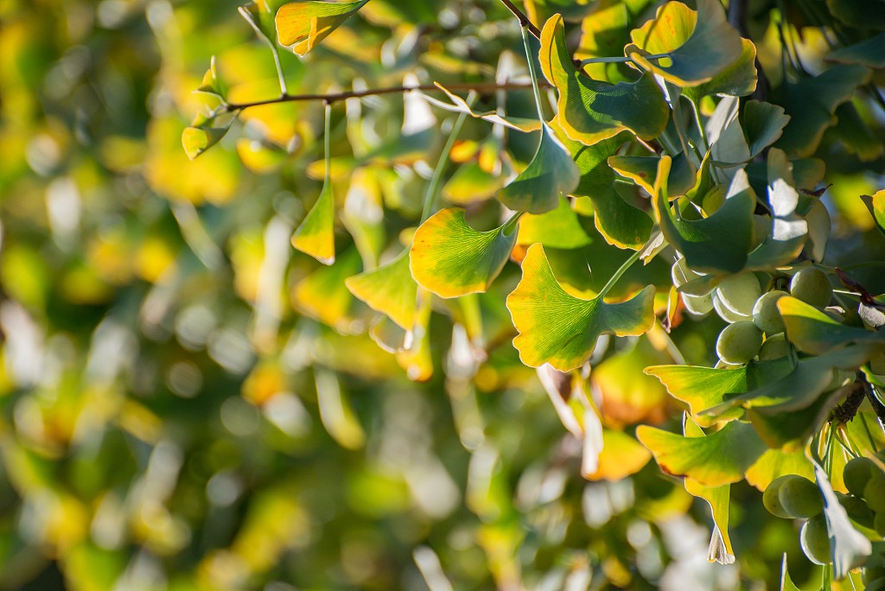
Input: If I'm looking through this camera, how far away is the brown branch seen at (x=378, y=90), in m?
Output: Approximately 0.631m
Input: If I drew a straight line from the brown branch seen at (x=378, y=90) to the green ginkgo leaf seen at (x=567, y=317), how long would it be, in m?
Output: Approximately 0.196m
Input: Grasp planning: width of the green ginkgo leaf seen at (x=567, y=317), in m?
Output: Approximately 0.068m
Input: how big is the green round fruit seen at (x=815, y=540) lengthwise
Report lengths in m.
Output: Approximately 0.022m
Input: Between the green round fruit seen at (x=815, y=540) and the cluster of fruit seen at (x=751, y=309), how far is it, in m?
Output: Approximately 0.110m
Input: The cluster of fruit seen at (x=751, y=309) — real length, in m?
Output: Approximately 0.063m
